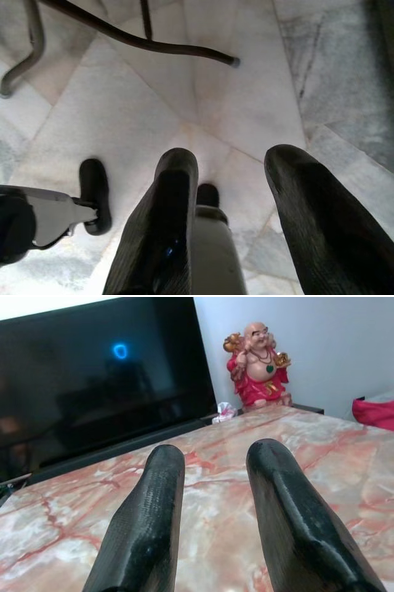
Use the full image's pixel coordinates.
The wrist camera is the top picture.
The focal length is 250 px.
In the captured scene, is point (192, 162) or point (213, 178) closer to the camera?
point (192, 162)

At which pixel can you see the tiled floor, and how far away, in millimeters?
(142, 116), 651 millimeters

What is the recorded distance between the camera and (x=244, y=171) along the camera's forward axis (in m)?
0.64

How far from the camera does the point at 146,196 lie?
0.07 meters

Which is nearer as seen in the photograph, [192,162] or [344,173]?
[192,162]

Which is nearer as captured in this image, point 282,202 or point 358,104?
point 282,202

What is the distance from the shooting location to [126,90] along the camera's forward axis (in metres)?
0.66

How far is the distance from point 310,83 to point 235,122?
8.68 inches

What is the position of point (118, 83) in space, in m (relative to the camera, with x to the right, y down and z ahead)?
(-0.213, -0.162, 0.657)

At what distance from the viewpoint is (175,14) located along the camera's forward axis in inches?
26.30

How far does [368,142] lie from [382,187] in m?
0.12

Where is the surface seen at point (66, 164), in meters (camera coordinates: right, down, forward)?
(-0.351, 0.052, 0.655)

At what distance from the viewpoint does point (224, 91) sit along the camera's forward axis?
0.65 meters

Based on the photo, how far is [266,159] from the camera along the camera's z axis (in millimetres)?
104

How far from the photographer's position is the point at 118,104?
654 mm

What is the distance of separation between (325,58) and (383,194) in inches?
14.87

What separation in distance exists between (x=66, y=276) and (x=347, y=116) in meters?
0.84

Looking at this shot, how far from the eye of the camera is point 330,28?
657 millimetres
